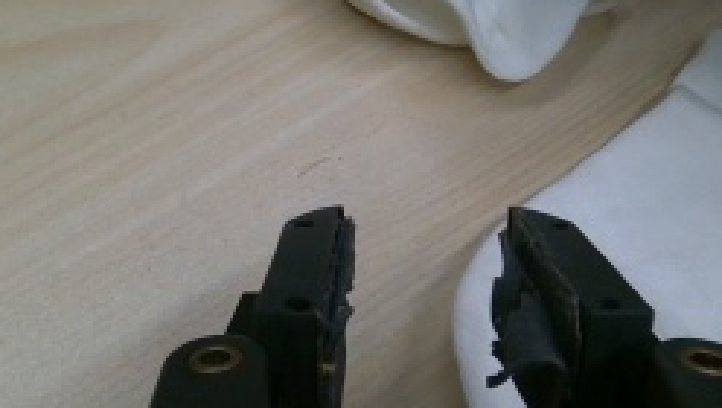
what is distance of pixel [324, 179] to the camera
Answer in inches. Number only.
6.1

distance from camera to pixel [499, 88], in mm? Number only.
180

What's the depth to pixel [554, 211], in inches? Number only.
6.2

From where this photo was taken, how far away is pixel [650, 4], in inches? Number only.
8.4

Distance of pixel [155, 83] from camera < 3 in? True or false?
false

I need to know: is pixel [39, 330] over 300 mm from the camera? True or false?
false

